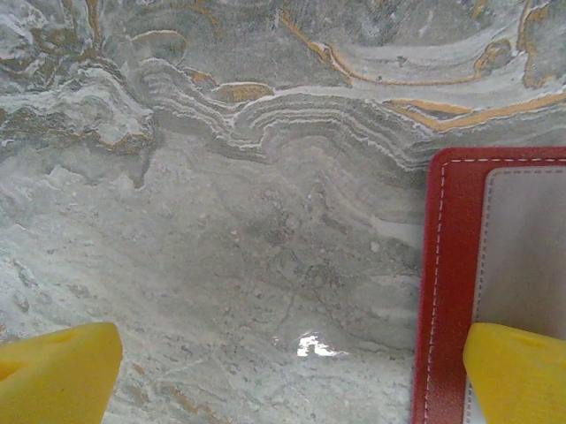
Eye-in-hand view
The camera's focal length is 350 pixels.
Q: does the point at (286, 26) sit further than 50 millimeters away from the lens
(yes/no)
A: yes
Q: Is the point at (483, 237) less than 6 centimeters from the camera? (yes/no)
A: no
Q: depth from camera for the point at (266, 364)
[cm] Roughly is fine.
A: 11 centimeters
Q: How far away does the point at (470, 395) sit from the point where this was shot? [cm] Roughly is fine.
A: 10 centimeters
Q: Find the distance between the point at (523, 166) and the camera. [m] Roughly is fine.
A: 0.08 meters
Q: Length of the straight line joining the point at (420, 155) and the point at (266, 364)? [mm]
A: 78 millimeters
